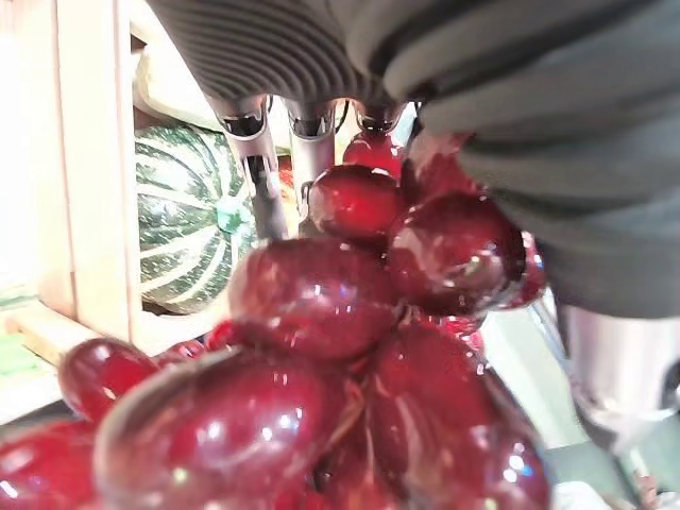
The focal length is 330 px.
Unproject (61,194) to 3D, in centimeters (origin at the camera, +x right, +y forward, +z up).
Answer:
(-28.2, 32.9, 7.9)

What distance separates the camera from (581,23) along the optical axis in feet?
0.129

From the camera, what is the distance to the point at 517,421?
0.063 metres

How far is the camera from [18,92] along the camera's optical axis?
29.9cm

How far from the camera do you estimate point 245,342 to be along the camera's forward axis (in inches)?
2.85

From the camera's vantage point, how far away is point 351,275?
2.76 inches

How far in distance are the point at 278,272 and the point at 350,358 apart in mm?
24

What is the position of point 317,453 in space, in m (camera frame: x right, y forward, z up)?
(-0.006, 0.070, -0.037)

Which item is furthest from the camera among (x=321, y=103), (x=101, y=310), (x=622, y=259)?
(x=101, y=310)

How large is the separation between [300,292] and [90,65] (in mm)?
342

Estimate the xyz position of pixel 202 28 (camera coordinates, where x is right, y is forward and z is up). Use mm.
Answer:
(-28, 66, 49)

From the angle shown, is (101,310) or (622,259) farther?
(101,310)

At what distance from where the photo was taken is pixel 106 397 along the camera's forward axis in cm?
8.8

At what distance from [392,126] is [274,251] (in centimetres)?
10.7

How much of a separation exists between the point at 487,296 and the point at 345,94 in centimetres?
5.8

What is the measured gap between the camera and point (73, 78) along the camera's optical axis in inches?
11.40

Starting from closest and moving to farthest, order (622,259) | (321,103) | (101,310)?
(622,259) → (321,103) → (101,310)

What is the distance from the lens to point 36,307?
306mm

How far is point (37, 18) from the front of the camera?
295 millimetres

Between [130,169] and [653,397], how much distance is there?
1.141 feet

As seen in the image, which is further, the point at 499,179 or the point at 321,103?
the point at 321,103

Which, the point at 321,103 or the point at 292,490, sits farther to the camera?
the point at 321,103

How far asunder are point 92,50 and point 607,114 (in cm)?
37.0
